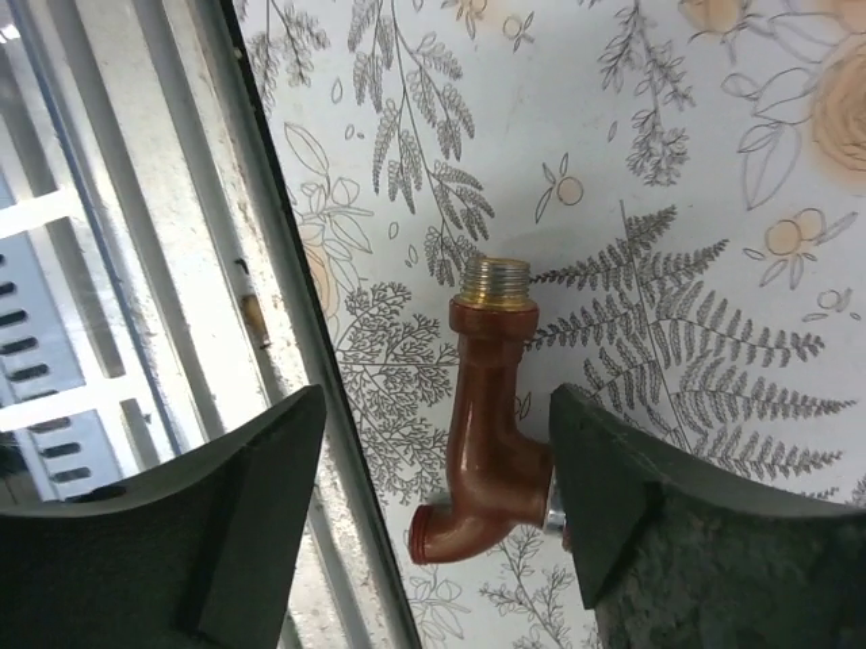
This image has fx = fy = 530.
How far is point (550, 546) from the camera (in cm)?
19.2
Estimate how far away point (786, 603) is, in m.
0.05
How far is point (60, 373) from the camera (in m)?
0.20
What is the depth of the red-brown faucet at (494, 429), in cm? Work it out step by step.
True span ≈ 9.8 cm
Opposite edges: (472, 557), (525, 262)
Apparent span = √((525 − 472)² + (557 − 262)²) = 300 px
Depth = focal length × true span ÷ apparent span = 530 × 9.8 ÷ 300 = 17.3 cm
